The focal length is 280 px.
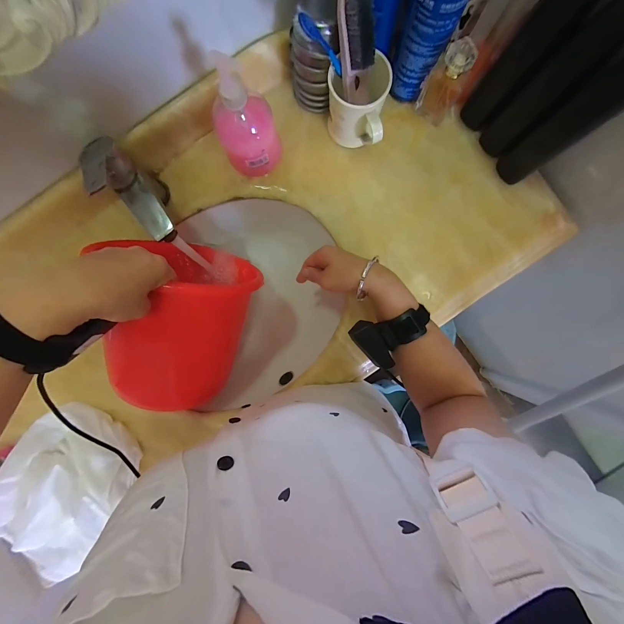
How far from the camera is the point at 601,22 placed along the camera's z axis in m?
0.277

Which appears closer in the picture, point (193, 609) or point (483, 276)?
point (193, 609)

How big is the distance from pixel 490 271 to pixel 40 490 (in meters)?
0.755

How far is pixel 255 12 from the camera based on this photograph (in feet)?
1.162

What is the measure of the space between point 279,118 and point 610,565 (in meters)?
0.582

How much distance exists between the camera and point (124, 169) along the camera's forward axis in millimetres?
361

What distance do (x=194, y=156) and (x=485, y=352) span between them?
1.209 m

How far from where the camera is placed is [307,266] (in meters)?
0.413

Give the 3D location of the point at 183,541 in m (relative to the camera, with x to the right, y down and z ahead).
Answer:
(-0.081, 0.145, 0.178)

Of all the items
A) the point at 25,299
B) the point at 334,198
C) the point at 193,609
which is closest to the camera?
the point at 193,609

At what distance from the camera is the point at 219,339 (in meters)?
0.417

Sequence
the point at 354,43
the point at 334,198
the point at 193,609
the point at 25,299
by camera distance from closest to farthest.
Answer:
the point at 193,609 → the point at 25,299 → the point at 354,43 → the point at 334,198

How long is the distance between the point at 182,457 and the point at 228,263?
12.88 inches

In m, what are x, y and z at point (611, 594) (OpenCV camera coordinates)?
(0.135, 0.127, 0.126)

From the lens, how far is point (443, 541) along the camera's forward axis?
158 millimetres

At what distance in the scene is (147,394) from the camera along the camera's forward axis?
407 mm

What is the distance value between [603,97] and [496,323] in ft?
2.781

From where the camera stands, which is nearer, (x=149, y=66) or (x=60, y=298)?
(x=60, y=298)

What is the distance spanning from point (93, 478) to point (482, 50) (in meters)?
0.846

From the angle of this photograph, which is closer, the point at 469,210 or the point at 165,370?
the point at 165,370

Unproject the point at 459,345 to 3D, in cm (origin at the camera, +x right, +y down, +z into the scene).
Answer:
(64.1, 14.8, 122.4)

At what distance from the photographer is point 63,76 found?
30.6cm

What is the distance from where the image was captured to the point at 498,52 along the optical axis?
364 mm
